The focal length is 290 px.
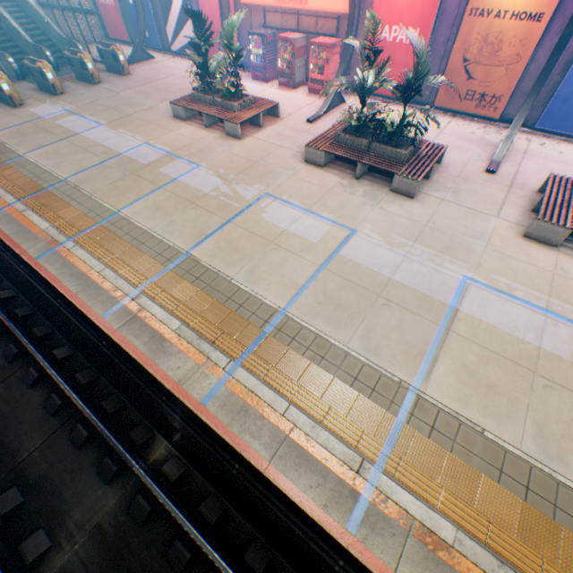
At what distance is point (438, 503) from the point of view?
4012 millimetres

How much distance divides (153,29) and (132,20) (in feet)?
6.83

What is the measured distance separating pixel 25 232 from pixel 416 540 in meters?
11.0

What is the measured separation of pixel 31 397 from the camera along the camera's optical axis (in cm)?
625

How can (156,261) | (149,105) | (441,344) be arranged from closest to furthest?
(441,344), (156,261), (149,105)

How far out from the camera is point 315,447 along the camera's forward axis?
4492 millimetres

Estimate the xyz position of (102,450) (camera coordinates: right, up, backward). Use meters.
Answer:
(-3.58, -3.20, -5.58)

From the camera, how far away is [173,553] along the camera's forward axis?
4.57 meters

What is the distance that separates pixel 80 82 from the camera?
52.9 ft

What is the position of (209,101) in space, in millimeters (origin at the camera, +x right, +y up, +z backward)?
(-3218, 7683, -11906)

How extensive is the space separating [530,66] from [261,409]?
1456 cm

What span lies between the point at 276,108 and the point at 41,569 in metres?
14.8

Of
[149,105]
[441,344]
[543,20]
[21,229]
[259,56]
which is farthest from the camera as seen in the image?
[259,56]

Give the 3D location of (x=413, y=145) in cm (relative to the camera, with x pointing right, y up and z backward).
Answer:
(390, 435, -883)

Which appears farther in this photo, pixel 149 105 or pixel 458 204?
pixel 149 105

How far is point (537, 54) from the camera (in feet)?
32.7

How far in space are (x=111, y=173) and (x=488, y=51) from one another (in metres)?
14.2

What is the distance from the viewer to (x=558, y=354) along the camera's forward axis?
539 cm

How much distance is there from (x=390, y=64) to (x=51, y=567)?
18248 millimetres

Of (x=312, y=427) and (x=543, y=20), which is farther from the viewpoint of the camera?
(x=543, y=20)

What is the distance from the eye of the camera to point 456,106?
12.1 metres

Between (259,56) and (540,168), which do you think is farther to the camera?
(259,56)

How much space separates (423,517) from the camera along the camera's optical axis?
12.9 ft
